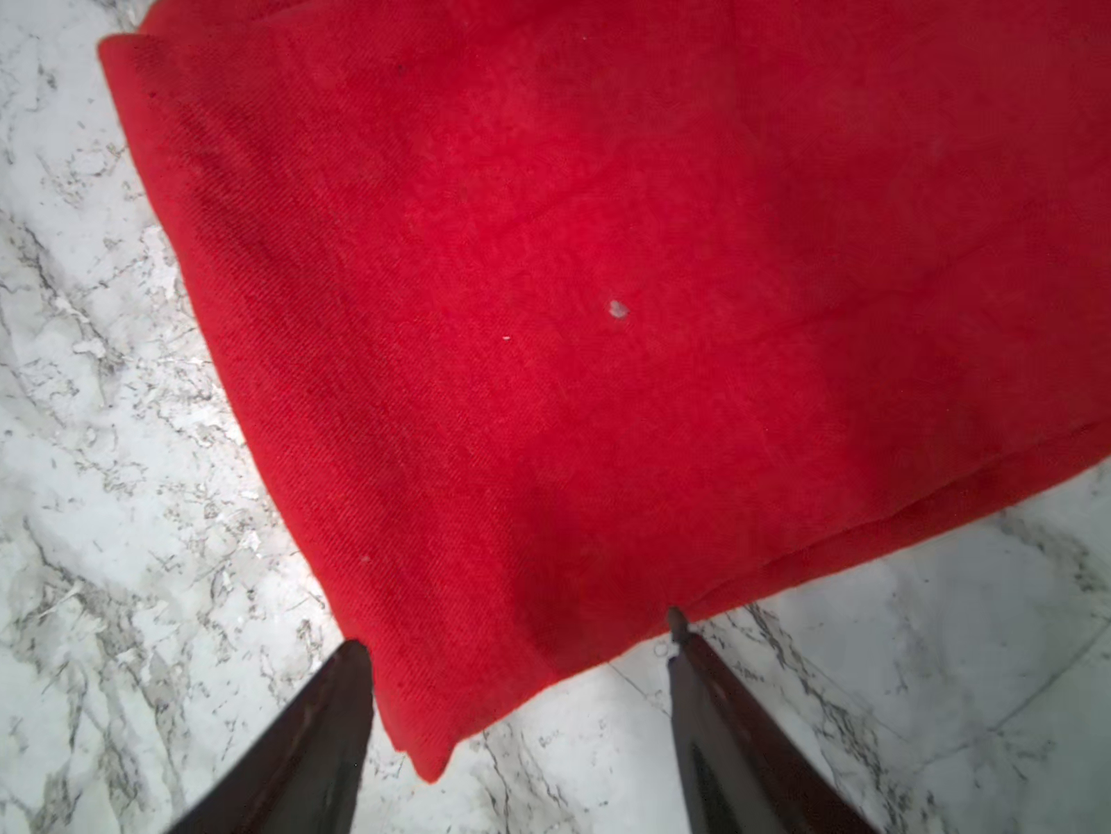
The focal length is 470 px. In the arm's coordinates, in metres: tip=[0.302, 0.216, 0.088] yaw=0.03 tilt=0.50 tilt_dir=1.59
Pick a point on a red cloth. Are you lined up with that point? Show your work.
Red cloth: pixel (875, 203)
Where the gripper would land: (521, 578)
Error right in the picture: about 0.114 m
Error up in the picture: about 0.114 m
Picture right, in the arm's axes = (cos(yaw), sin(yaw)) = (cos(0.03), sin(0.03)) = (1.000, 0.030)
Picture up, in the arm's axes = (-sin(yaw), cos(yaw)) = (-0.030, 1.000)
Move = error right * picture right + error up * picture up = 0.114 * (1.000, 0.030) + 0.114 * (-0.030, 1.000) = (0.111, 0.117) m
Target = tip + move = (0.302, 0.216) + (0.111, 0.117) = (0.413, 0.333) m
Distance to move = sqrt(0.111^2 + 0.117^2) = 0.161 m
Lined up (within 0.02 m)? 0.161 >= 0.02, so no
